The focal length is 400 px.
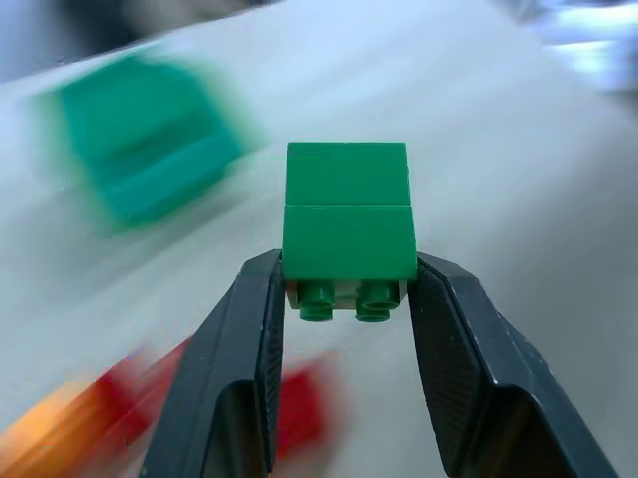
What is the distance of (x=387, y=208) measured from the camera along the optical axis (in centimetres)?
9.4

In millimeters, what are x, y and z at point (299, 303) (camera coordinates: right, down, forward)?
(-4, 15, 92)

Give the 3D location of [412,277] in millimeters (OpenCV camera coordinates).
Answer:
(21, 8, 86)

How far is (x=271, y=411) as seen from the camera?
0.063 metres

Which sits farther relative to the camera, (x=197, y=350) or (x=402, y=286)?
(x=402, y=286)

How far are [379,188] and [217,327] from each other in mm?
52

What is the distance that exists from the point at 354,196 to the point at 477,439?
5.6cm

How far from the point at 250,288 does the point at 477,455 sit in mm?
47

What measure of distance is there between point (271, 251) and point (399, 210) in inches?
1.25

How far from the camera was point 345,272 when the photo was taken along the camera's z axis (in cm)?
8.7

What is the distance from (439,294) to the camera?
7.4 cm

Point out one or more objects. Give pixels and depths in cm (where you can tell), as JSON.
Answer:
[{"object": "green block", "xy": [348, 227], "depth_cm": 9.1}, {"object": "blurred teal bin", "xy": [144, 148]}]

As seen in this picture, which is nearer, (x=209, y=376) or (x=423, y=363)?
(x=209, y=376)

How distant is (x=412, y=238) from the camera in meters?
0.090

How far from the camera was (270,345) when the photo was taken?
65 mm

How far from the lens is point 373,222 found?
0.301 feet

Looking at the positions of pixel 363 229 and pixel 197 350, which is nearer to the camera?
pixel 197 350

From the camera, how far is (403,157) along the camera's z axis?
0.329 ft
